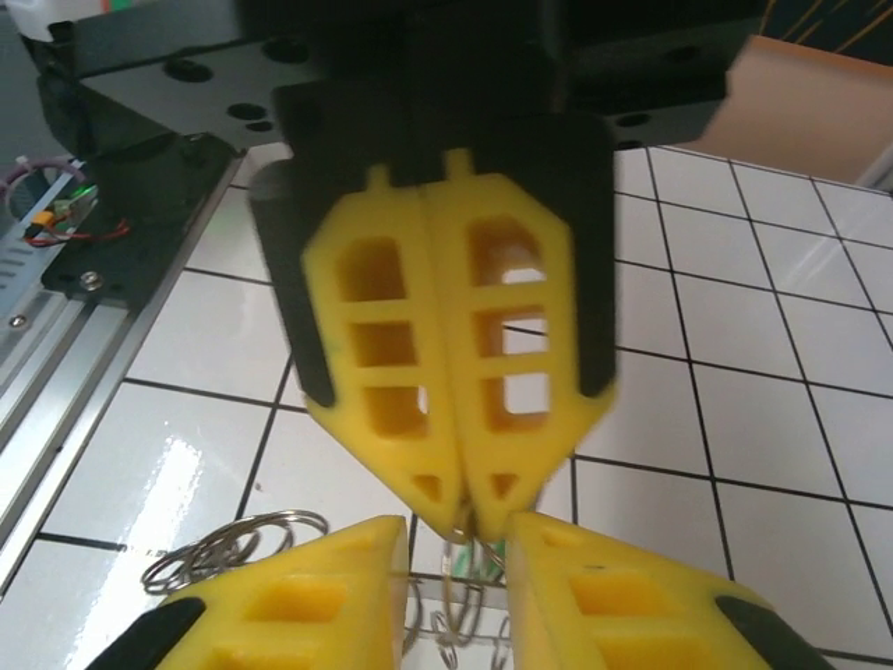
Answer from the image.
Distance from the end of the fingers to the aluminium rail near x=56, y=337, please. 375 mm
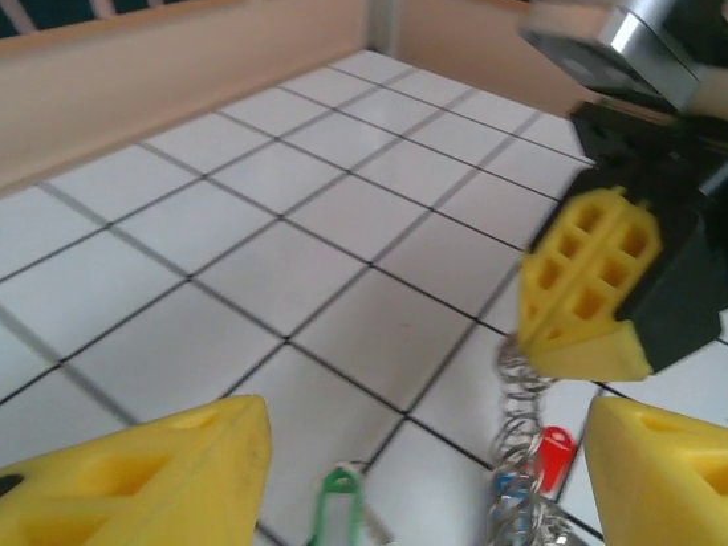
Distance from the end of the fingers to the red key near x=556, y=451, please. 260 mm
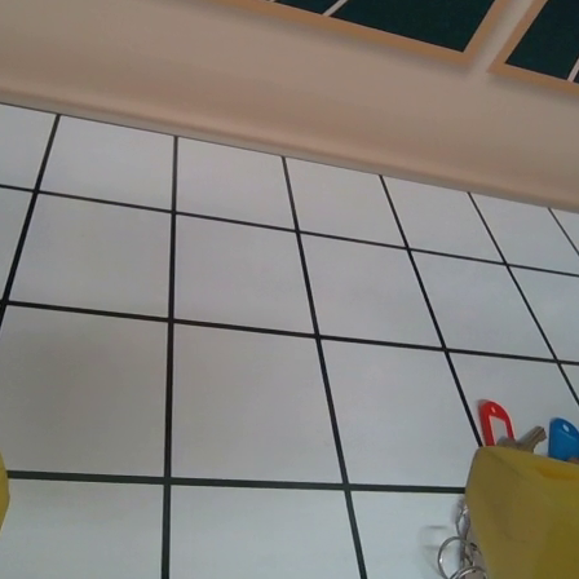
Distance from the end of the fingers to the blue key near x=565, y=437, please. 340 mm
